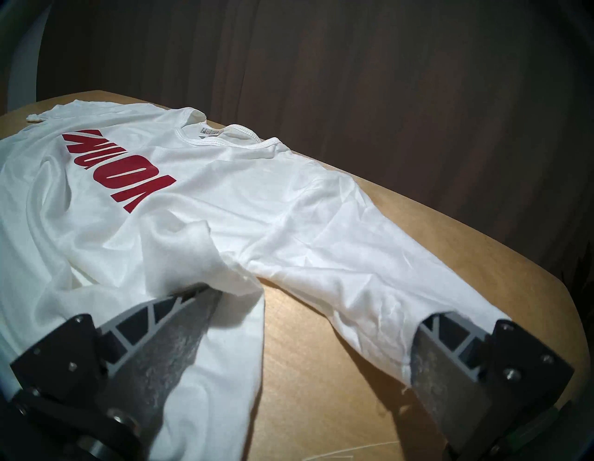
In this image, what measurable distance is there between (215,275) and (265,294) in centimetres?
4.2

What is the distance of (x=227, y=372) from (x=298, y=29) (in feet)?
3.546

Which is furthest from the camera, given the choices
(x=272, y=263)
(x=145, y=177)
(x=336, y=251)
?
(x=145, y=177)

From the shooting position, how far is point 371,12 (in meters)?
0.653

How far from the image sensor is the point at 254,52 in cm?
87.1

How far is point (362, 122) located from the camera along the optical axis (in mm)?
849

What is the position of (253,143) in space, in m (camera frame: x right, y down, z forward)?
(-0.058, -0.124, 0.321)

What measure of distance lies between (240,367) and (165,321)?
3.9 cm

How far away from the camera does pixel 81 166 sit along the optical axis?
0.184 meters

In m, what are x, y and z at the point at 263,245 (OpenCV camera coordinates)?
(-0.021, 0.011, 0.157)

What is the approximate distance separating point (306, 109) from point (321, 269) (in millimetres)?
938

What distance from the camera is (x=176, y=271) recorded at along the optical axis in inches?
3.39

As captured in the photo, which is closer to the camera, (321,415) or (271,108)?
(321,415)

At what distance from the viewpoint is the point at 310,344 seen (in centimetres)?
10.8

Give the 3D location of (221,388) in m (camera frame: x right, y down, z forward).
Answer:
(-0.028, 0.062, 0.081)

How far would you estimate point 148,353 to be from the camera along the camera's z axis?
62 mm

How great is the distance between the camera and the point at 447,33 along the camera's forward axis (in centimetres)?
56.9

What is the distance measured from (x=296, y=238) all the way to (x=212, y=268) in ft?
0.292

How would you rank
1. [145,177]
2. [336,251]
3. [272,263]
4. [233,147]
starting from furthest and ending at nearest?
[233,147] > [145,177] > [336,251] > [272,263]

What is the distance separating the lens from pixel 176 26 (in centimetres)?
93.6

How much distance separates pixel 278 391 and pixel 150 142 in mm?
305

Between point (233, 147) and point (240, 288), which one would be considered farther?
point (233, 147)

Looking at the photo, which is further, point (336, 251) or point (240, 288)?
point (336, 251)
